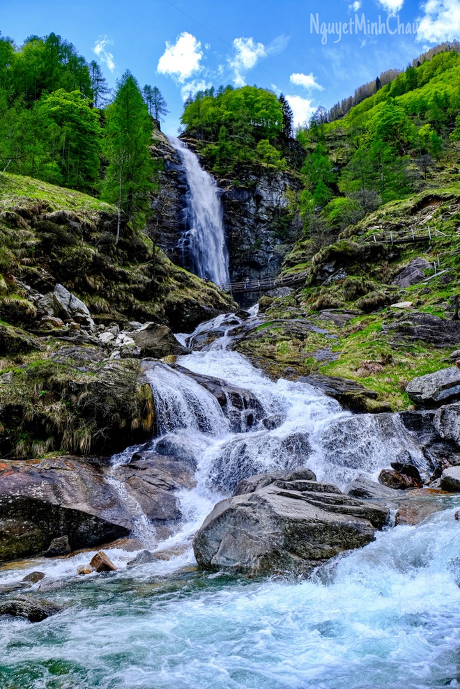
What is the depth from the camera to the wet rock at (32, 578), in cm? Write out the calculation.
Edge pixels: (24, 582), (42, 572)
True span parallel to the image plane ≈ 34.5 cm
Span in the image = sqrt((42 - 24)^2 + (582 - 572)^2) = 21 px
Focal length ≈ 390 px
Distance from the camera = focal length * true span / span in the image = 390 * 34.5 / 21 = 640.7 cm
